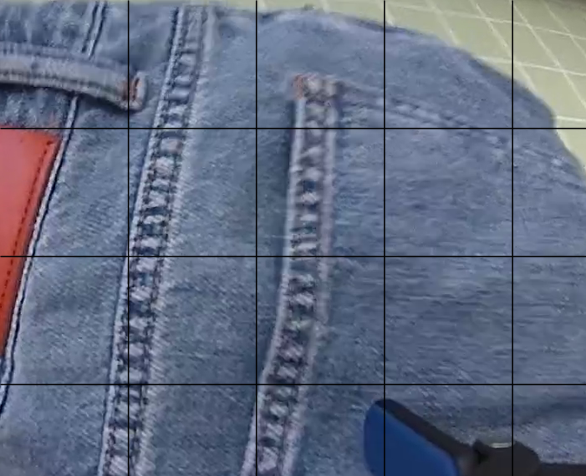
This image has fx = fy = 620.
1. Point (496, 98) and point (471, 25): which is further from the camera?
point (471, 25)
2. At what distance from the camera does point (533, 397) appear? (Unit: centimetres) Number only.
15.3
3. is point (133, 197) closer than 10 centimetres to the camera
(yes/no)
No.
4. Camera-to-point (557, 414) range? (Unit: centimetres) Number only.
15.3
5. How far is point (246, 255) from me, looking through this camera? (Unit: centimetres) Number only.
15.4
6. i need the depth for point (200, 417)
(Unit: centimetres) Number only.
14.2
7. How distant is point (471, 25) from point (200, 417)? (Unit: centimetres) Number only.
31.3
